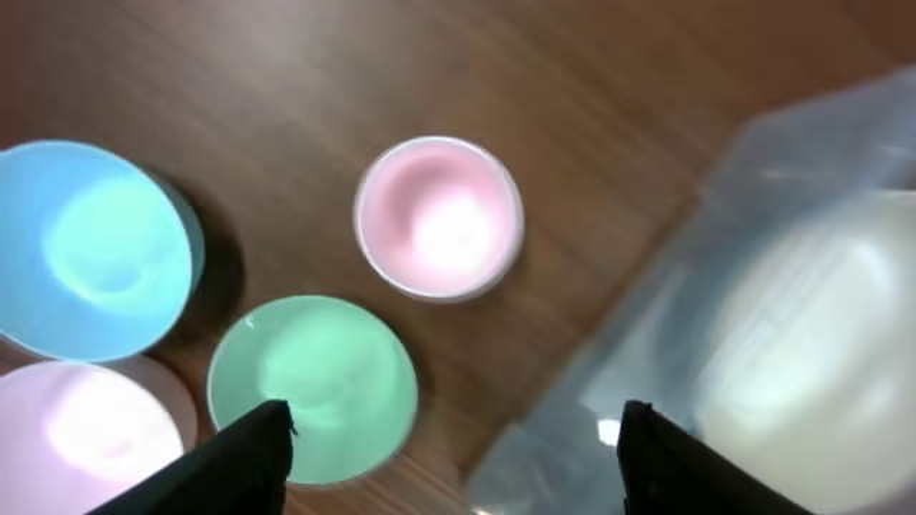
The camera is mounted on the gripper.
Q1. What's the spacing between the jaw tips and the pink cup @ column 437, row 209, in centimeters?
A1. 21.3 cm

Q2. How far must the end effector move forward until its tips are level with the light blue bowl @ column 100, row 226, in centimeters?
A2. 18.8 cm

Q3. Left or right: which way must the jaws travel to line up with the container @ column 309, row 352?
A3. left

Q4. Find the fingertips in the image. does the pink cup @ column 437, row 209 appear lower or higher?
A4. higher

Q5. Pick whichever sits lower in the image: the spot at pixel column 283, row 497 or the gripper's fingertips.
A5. the spot at pixel column 283, row 497

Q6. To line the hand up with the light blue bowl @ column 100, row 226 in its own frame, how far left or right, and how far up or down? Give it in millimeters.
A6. 218 mm to the left; 33 mm down

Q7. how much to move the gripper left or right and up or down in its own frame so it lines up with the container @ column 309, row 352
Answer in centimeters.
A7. 9.9 cm to the left; 11.9 cm down

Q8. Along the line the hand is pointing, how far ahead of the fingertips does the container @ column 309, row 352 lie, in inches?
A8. 7.0 in

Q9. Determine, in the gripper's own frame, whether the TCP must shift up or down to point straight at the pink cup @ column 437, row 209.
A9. down

